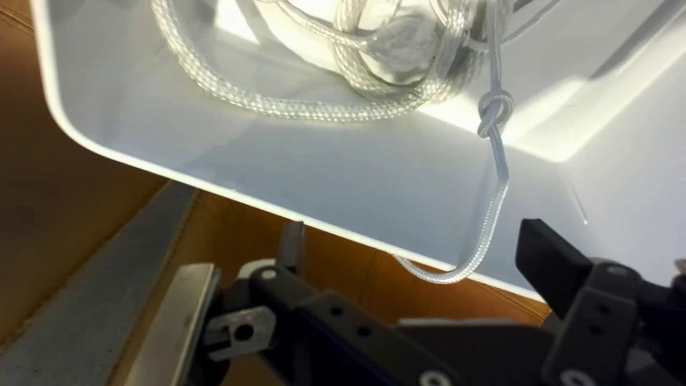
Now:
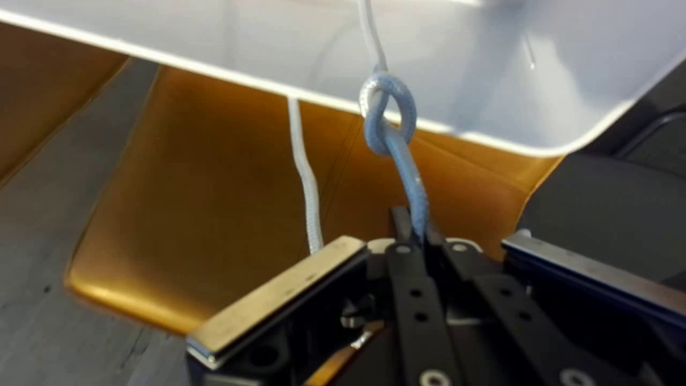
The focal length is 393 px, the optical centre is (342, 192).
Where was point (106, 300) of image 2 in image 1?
out of view
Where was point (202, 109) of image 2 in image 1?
[246, 229]
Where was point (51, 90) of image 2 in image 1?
[101, 212]
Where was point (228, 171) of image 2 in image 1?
hidden
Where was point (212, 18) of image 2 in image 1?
[314, 180]
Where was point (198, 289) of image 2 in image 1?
out of view
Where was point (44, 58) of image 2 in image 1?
[94, 175]
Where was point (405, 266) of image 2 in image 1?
on the gripper
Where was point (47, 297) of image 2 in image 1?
out of view
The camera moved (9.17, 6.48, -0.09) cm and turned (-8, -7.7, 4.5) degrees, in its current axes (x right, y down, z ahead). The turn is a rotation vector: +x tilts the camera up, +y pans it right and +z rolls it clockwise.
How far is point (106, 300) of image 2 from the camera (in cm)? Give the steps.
Match in image 1: out of view, so can't triangulate
Depth by eye ≈ 28.9 cm
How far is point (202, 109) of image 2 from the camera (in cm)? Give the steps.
Match in image 1: (246, 229)
Lens distortion: small
Without the rotation = (246, 229) rotated by (8, 7.7, -4.5) degrees = (302, 179)
Shift in x = 302 - 202 = 100 px
Pixels from centre = 302 - 342 = -40 px
Depth = (focal length · move right - pixels from centre · move ahead) / shift = (393 · 9.17 - (-40) · (-0.09)) / 100 = (3603.81 - 3.6) / 100 = 3600.21 / 100 = 36.0 cm
